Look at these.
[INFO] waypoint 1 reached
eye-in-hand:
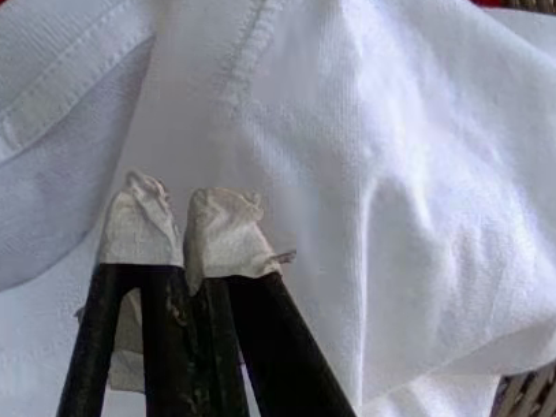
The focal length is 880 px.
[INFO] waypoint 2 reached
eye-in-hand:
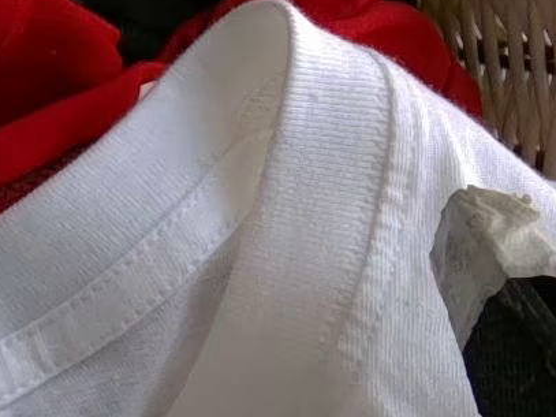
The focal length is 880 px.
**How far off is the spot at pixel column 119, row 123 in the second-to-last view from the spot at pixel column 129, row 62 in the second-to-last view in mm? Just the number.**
11

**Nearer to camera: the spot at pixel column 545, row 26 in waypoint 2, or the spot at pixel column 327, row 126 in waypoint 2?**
spot at pixel column 327, row 126 in waypoint 2

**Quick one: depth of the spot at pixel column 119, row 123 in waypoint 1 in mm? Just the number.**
154

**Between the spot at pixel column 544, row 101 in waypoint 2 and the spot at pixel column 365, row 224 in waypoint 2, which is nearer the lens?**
spot at pixel column 365, row 224 in waypoint 2

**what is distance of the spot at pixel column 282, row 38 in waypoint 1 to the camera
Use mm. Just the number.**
152

